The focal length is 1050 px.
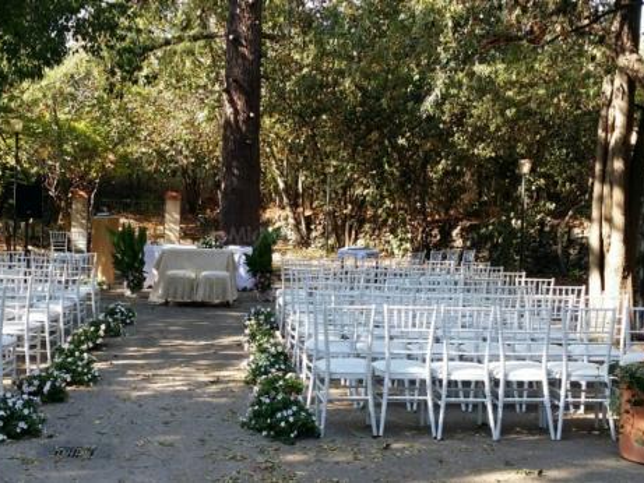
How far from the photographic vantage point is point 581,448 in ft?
23.5

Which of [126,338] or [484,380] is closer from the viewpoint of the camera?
[484,380]

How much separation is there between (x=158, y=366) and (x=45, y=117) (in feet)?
59.6

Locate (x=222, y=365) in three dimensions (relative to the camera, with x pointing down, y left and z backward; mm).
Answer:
(1231, 988, -10407)

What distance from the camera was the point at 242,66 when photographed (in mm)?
19791

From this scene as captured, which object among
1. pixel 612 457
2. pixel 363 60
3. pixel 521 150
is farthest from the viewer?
pixel 521 150

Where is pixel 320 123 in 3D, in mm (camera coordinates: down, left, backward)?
(-2684, 35, -23878)

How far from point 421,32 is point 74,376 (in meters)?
6.75

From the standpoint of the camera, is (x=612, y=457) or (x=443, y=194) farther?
(x=443, y=194)

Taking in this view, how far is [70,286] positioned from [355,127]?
12.2m

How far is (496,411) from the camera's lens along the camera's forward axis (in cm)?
822

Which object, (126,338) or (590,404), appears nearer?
(590,404)

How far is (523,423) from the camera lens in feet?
26.0

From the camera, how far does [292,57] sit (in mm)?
24077

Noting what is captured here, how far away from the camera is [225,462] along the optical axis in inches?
258

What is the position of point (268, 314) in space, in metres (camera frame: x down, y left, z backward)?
(0.91, 0.66, -13.00)

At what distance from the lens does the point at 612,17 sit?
1328 cm

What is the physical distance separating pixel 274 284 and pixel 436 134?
6.02 metres

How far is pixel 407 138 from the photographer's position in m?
23.5

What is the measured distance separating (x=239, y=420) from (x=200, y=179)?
30.7 metres

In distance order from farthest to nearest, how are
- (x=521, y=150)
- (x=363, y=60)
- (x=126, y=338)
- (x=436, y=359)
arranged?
(x=521, y=150), (x=363, y=60), (x=126, y=338), (x=436, y=359)

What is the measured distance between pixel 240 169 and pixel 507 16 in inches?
322

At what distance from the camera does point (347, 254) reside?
61.6ft
